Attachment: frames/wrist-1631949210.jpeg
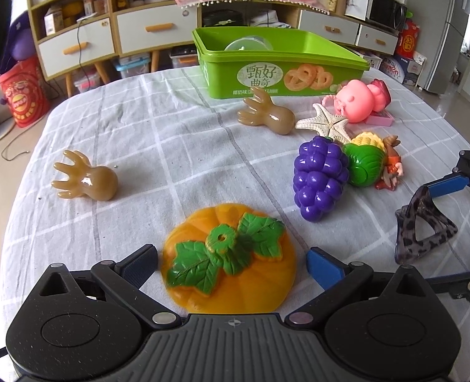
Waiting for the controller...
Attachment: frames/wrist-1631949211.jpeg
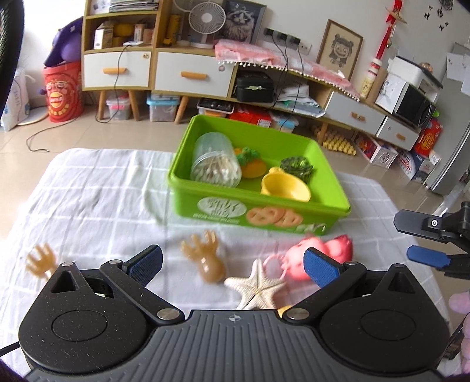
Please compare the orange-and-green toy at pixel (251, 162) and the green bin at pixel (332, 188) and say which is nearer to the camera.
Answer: The green bin is nearer.
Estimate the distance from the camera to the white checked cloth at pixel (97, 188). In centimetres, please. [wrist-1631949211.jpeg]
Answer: Its depth is about 28.5 centimeters.
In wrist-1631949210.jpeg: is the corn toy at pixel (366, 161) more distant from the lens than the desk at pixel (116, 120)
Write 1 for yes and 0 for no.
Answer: 0
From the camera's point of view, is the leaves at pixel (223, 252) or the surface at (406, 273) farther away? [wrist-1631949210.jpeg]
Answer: Probably the leaves at pixel (223, 252).
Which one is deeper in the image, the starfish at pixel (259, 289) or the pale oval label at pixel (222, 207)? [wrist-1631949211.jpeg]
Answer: The pale oval label is the more distant one.
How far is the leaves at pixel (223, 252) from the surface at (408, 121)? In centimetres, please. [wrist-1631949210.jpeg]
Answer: Close to 37.4 centimeters.
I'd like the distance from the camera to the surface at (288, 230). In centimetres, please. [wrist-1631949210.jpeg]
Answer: The depth is 16.1 centimeters.
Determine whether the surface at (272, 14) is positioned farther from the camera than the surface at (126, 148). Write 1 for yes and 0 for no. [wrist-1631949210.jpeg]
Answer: 1
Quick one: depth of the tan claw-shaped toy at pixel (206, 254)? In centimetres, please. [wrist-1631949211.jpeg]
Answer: I'd say 22.9 centimeters.
